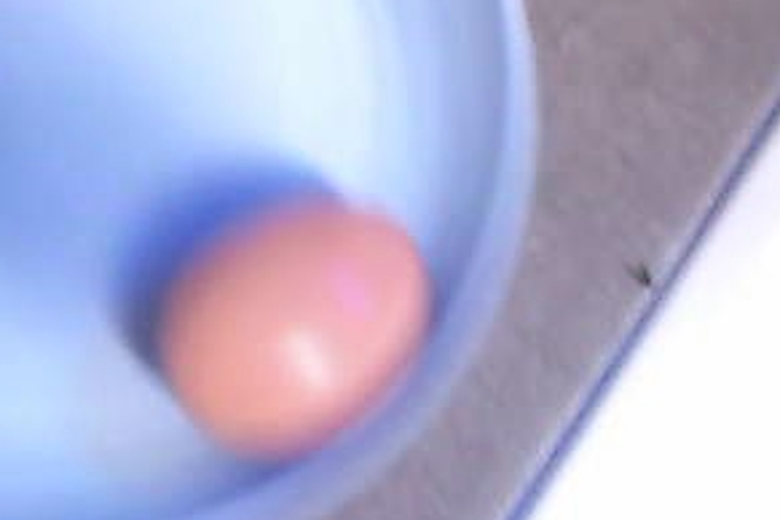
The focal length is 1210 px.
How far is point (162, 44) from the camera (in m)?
0.243
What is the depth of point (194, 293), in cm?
23.1
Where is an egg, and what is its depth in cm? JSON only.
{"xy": [293, 325], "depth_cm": 22.2}
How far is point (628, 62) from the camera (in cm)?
34.1
